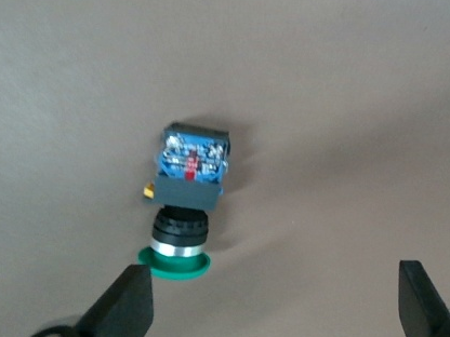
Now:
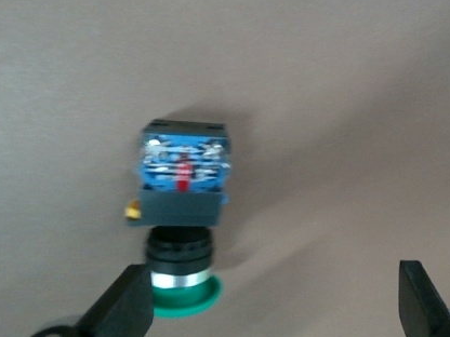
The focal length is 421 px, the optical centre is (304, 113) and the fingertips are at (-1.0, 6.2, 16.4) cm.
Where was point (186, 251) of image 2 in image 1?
[186, 228]
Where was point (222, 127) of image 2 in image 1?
[226, 134]
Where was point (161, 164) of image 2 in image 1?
[175, 157]
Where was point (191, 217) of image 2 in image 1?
[193, 201]
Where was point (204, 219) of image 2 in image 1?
[204, 205]
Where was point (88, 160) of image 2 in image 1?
[118, 148]
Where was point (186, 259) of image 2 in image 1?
[185, 234]
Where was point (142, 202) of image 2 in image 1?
[156, 185]
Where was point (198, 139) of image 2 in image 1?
[206, 141]
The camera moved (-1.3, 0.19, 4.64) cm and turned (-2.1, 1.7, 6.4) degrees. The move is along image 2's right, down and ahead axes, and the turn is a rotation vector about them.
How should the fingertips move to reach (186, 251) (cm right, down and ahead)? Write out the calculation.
In image 1: (186, 228)
Lens distortion: small
Without the rotation = (186, 228) rotated by (2.1, -1.7, -6.4) degrees = (186, 226)
Shift in y = 226 - 251 = -25 px
Pixels from centre = 226 - 113 = 113 px
Depth = (focal length * move down - pixels from centre * move ahead) / shift = (421 * 0.19 - 113 * 4.64) / (-25) = (79.99 - 524.32) / (-25) = -444.33 / (-25) = 17.8 cm
Right of the camera = (x - centre x) * depth / focal length = (186 - 304) * 17.8 / 421 = -5.0 cm
Down from the camera = (y - centre y) * depth / focal length = (251 - 113) * 17.8 / 421 = 5.8 cm
From the fingertips = (right, down, depth) - fingertips = (-5.0, 5.8, 17.8) - (-1.0, 6.2, 16.4) = (-4.0, -0.4, 1.4) cm
Would the fingertips close on that exact spot? maybe
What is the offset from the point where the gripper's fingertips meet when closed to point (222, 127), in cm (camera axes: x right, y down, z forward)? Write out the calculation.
In image 1: (226, 134)
Lens distortion: small
Without the rotation = (226, 134) rotated by (2.1, -1.7, -6.4) degrees = (215, 128)
Shift in x = 215 - 222 = -7 px, too small to triangulate
Depth by eye: about 18.5 cm
Right of the camera = (x - centre x) * depth / focal length = (222 - 304) * 18.5 / 421 = -3.6 cm
Down from the camera = (y - centre y) * depth / focal length = (127 - 113) * 18.5 / 421 = 0.6 cm
From the fingertips = (right, down, depth) - fingertips = (-3.6, 0.6, 18.5) - (-1.0, 6.2, 16.4) = (-2.6, -5.6, 2.1) cm
Would the fingertips close on that exact spot? no
